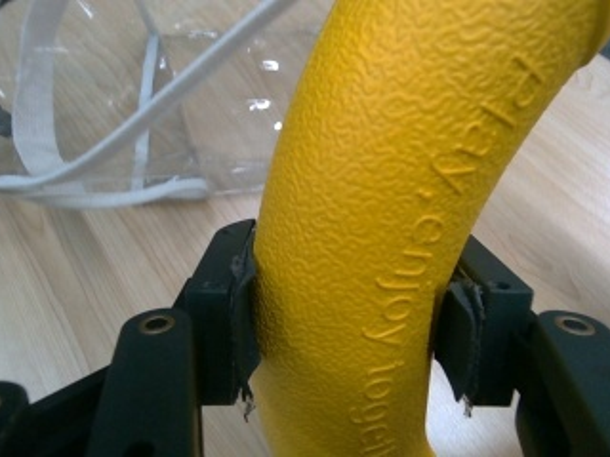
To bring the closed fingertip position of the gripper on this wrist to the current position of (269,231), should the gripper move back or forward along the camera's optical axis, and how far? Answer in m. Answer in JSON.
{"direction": "back", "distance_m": 0.039}

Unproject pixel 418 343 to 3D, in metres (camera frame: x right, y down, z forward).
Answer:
(0.020, 0.020, 0.073)

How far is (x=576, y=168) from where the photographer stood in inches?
12.98

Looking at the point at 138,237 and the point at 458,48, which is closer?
the point at 458,48

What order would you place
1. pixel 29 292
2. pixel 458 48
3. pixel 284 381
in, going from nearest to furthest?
1. pixel 458 48
2. pixel 284 381
3. pixel 29 292

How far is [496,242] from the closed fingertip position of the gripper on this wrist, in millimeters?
231

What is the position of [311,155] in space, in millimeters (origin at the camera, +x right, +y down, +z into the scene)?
(1, -11, 64)

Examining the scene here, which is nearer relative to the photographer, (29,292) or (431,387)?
(431,387)

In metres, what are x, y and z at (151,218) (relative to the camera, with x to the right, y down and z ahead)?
(-0.119, -0.008, 0.321)

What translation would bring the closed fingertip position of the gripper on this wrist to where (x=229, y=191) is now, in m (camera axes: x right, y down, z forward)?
(-0.068, -0.036, 0.216)

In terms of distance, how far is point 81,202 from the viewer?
24.9cm

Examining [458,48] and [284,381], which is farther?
[284,381]

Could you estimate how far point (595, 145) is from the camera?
0.339 metres

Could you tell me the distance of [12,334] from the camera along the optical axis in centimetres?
28.4

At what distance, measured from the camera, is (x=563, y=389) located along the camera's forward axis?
56 mm

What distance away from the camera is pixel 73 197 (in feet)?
0.804

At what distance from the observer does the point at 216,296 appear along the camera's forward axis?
0.069 m

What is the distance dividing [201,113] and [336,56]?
33.0cm

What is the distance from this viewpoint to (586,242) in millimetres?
300

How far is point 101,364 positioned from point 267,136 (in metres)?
0.213

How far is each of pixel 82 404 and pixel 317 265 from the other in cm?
4.1

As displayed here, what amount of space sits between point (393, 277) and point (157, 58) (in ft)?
1.335

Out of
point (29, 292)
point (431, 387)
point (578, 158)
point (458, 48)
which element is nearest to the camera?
point (458, 48)

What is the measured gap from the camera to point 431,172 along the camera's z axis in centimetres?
6.1

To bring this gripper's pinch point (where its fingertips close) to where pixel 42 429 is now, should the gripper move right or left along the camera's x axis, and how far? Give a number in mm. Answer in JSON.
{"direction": "left", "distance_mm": 45}

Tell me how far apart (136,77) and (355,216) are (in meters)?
0.394

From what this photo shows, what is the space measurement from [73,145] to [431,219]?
37.3 centimetres
